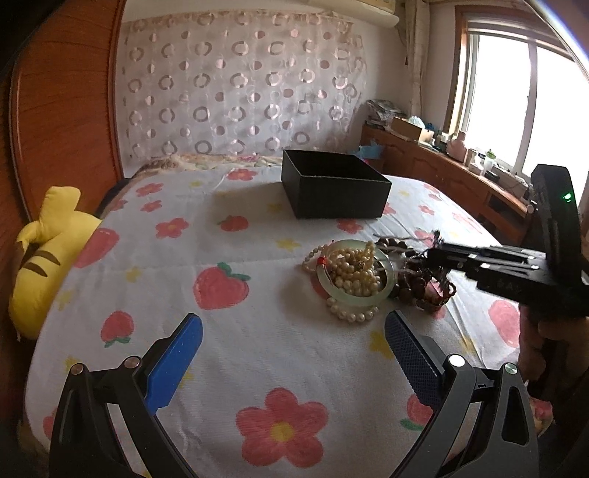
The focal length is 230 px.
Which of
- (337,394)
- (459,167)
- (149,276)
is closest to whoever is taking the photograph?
(337,394)

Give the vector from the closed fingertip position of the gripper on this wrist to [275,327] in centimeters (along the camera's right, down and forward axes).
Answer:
(-1.4, 2.2, 3.0)

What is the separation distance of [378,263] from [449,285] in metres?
0.078

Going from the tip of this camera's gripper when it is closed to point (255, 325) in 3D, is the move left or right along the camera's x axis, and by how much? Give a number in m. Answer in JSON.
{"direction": "left", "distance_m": 0.028}

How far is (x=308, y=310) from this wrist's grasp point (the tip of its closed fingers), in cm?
4.8

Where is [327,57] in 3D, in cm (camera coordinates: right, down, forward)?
(30.5, -177.6, 149.6)

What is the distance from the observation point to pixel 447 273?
17.9cm

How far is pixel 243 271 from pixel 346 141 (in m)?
2.276

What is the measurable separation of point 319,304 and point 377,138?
2.177 meters

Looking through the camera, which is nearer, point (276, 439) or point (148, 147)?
point (276, 439)

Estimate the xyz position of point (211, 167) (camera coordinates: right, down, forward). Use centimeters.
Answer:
(-45.8, -45.6, 113.6)

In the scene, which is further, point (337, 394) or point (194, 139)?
point (194, 139)

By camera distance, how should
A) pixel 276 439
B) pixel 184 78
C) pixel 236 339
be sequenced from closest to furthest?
pixel 276 439 → pixel 236 339 → pixel 184 78

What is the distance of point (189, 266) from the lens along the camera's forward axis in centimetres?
19.8

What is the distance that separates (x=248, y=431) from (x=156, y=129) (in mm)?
2239

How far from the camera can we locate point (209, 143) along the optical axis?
1804 mm

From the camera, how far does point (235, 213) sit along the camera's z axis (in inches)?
11.00

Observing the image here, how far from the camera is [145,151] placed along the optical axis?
64.30 inches

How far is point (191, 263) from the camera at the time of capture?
202 millimetres

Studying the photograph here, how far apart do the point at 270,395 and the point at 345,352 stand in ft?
0.201

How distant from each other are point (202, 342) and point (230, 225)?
0.486 feet

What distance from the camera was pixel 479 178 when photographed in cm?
98.7

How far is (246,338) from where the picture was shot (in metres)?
0.150

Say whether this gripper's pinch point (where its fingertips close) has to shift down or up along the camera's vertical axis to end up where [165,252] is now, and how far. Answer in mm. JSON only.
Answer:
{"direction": "up", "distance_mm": 33}

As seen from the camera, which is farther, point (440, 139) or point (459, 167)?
point (440, 139)

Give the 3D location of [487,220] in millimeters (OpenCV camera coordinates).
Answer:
(1150, -180, 974)

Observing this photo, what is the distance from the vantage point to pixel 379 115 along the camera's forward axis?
71.06 inches
